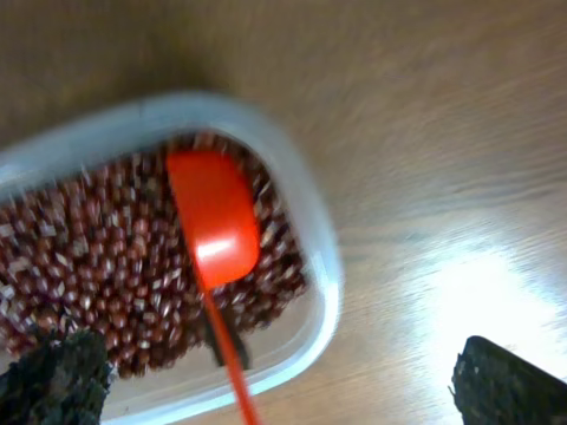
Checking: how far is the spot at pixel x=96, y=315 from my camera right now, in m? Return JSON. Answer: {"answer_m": 0.169}
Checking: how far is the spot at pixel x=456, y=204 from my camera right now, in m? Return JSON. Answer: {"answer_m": 0.210}
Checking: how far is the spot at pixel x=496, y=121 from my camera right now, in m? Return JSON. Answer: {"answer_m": 0.199}
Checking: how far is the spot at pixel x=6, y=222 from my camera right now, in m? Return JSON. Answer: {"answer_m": 0.158}
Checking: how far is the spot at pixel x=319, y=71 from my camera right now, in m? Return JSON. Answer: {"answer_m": 0.192}
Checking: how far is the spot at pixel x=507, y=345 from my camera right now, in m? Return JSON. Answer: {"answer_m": 0.233}
